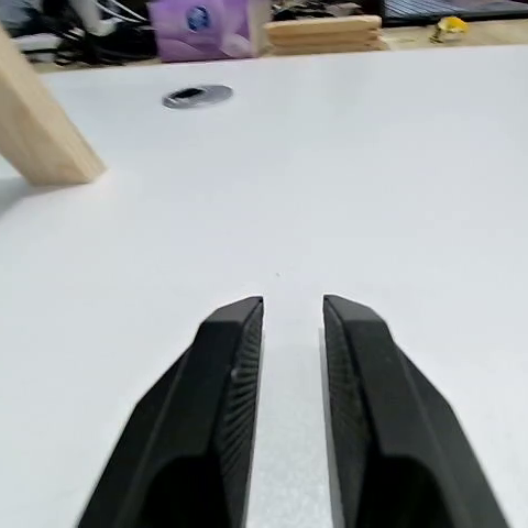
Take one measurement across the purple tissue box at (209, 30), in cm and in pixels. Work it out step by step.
Actual span ≈ 12.7 cm
Endpoints: (155, 30), (262, 30)
Span in the image = 262 - 155 = 107 px
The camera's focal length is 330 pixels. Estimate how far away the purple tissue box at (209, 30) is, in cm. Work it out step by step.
Depth = focal length · actual span / span in the image = 330 · 12.7 / 107 = 39.2 cm
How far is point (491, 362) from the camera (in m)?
0.104
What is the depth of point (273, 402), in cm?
9.6
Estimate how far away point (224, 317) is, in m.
0.090
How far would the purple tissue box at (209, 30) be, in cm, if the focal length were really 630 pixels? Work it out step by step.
Depth = focal length · actual span / span in the image = 630 · 12.7 / 107 = 74.8 cm
